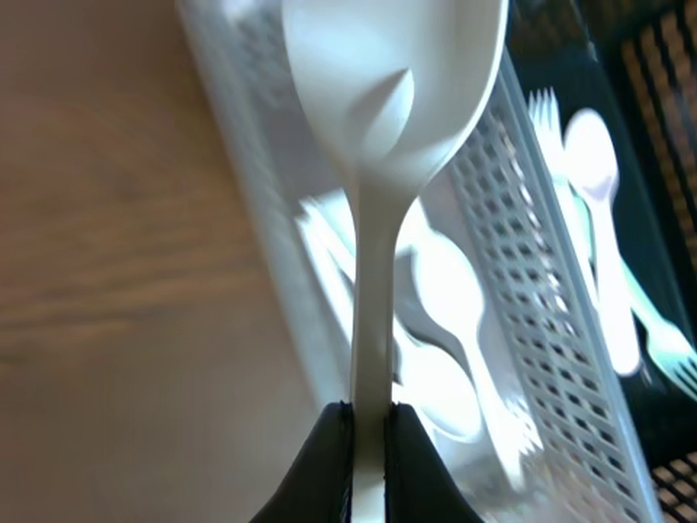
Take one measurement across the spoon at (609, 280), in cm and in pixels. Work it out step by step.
Physical size ≈ 16.6 cm
Edge pixels: (584, 109), (624, 375)
Apparent size = sqrt((624 - 584)^2 + (375 - 109)^2) = 269 px
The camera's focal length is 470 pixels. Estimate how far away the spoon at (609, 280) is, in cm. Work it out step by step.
Distance from the camera = focal length * physical size / apparent size = 470 * 16.6 / 269 = 29.0 cm
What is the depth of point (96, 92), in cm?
27.1
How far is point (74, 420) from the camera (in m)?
0.269
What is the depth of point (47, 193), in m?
0.268
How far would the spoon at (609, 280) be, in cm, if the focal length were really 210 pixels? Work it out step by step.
Distance from the camera = focal length * physical size / apparent size = 210 * 16.6 / 269 = 13.0 cm
